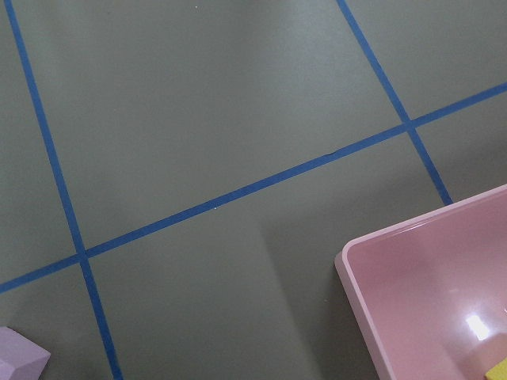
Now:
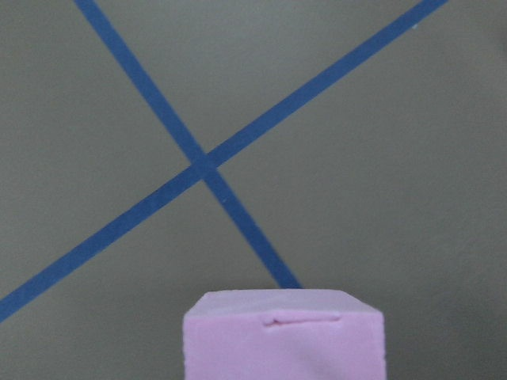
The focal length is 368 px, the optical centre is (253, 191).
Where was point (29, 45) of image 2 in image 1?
[39, 153]
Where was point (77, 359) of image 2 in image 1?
[22, 325]
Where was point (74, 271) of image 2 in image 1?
[31, 281]
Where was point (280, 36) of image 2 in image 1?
[170, 170]
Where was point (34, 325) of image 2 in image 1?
[7, 303]
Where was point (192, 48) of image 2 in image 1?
[120, 169]
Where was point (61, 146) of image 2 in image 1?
[41, 212]
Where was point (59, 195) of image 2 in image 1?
[34, 239]
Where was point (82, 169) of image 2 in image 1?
[48, 227]
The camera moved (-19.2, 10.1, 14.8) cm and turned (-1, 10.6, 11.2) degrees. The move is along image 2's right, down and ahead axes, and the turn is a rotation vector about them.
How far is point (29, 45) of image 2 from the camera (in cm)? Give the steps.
In image 1: (39, 153)
Lens distortion: small
Without the rotation = (39, 153) rotated by (1, -10.6, -11.2) degrees = (-69, 196)
Shift in y = 196 − 45 = 151 px
Pixels from centre = 196 − 191 = 5 px
Depth = (focal length × move down − pixels from centre × move ahead) / shift = (368 × 10.1 − 5 × 14.8) / 151 = (3716.8 − 74) / 151 = 3642.8 / 151 = 24.1 cm
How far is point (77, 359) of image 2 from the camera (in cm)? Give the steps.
In image 1: (22, 325)
Lens distortion: small
Without the rotation = (22, 325) rotated by (1, -10.6, -11.2) degrees = (-47, 391)
Shift in x = -47 − 77 = -124 px
Pixels from centre = -47 − 253 = -300 px
Depth = (focal length × move right − pixels from centre × move ahead) / shift = (368 × (-19.2) − (-300) × 14.8) / (-124) = (-7065.6 − (-4440)) / (-124) = -2625.6 / (-124) = 21.2 cm
